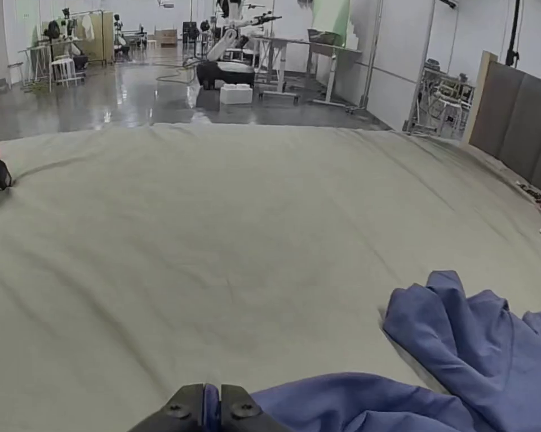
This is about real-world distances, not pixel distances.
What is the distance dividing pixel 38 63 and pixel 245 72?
13.221 ft

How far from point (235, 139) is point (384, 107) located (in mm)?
2853

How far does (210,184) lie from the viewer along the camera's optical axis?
0.481 meters

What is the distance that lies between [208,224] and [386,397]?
0.902ft

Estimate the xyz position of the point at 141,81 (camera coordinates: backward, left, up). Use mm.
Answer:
(-4266, 1833, 2072)

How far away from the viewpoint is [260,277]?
318 mm

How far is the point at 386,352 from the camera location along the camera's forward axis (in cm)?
25.8

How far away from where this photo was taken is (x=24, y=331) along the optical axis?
205mm

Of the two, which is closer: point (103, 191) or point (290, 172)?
point (103, 191)

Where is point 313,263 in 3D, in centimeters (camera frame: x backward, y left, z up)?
(-34.9, -4.8, -5.1)

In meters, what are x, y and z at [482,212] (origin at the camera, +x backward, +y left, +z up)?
(-0.548, -0.416, 0.016)

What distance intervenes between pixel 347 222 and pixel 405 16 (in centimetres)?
302.8

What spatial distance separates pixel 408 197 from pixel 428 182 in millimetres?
126

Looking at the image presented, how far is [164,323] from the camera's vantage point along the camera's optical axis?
0.817ft

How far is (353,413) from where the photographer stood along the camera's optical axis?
0.628 ft

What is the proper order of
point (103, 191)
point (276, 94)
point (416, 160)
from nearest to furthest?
point (103, 191) → point (416, 160) → point (276, 94)

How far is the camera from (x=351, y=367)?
241 millimetres

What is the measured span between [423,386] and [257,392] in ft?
0.488

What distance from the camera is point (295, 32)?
4991mm

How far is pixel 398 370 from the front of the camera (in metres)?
0.242

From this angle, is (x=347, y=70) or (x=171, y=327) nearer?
(x=171, y=327)

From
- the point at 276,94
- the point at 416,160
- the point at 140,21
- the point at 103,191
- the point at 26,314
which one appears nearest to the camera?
the point at 26,314

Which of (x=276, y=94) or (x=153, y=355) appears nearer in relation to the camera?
(x=153, y=355)
